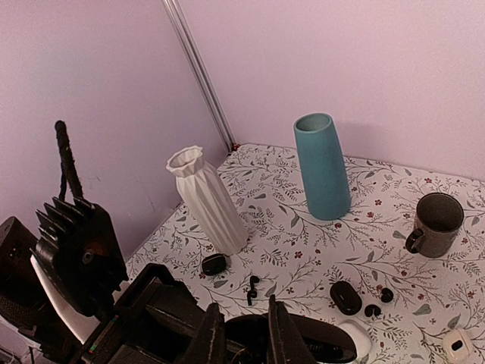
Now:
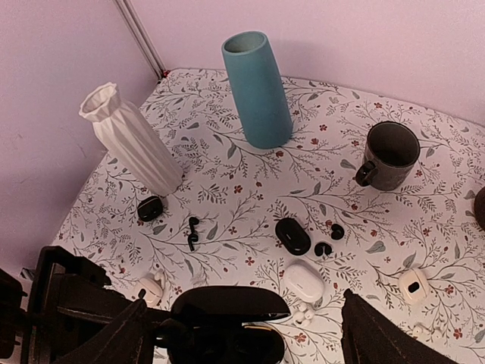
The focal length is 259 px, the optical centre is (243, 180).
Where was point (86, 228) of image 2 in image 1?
hidden
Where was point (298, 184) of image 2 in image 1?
[353, 252]
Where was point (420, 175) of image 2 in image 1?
[465, 242]
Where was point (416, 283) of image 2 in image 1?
[459, 342]
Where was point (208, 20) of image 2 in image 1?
[278, 100]
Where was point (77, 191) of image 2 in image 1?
[141, 240]
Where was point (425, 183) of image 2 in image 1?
[470, 250]
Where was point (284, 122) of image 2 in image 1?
[344, 197]
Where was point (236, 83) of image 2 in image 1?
[304, 158]
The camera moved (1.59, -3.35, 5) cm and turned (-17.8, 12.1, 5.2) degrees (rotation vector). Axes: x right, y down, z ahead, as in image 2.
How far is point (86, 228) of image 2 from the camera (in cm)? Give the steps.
In image 1: hidden, so can't triangulate
Estimated depth ≈ 51.2 cm
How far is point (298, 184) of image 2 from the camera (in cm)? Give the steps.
In image 1: (353, 252)
Lens distortion: too large to triangulate
Estimated depth ≈ 45.2 cm
